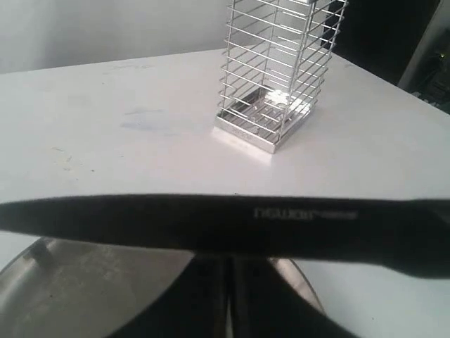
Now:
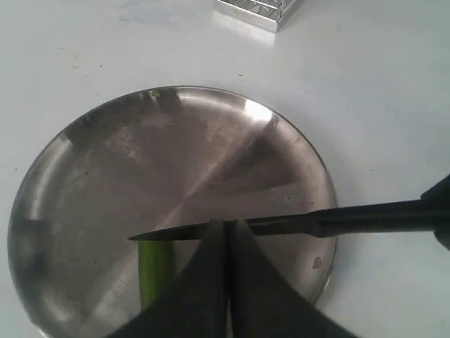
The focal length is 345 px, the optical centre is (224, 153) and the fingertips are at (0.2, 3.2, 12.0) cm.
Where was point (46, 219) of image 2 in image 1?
out of view
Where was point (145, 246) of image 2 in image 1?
out of view
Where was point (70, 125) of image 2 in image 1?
[36, 243]
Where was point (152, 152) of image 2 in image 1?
[133, 275]
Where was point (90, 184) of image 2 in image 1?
[54, 310]
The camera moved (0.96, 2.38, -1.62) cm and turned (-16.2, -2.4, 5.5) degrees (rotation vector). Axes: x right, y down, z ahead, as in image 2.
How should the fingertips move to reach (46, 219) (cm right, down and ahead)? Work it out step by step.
Same point in image 1: out of view, so can't triangulate
Estimated depth ≈ 28.4 cm
Right of the camera ≈ -14.5 cm
Down from the camera ≈ 5.3 cm
Offset = (right, down, depth) − fingertips = (-14.5, 5.3, 28.4) − (0.2, 3.2, 12.0) = (-14.7, 2.1, 16.4) cm
Is that point where the fingertips would close? no
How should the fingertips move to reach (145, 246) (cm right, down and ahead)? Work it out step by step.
Same point in image 1: out of view, so can't triangulate
Estimated depth ≈ 25.4 cm
Right of the camera = (x − centre x) × depth ÷ focal length = (145 − 224) × 25.4 ÷ 345 = -5.8 cm
Down from the camera = (y − centre y) × depth ÷ focal length = (246 − 153) × 25.4 ÷ 345 = 6.8 cm
Offset = (right, down, depth) − fingertips = (-5.8, 6.8, 25.4) − (0.2, 3.2, 12.0) = (-6.0, 3.6, 13.4) cm
Is that point where the fingertips would close? no
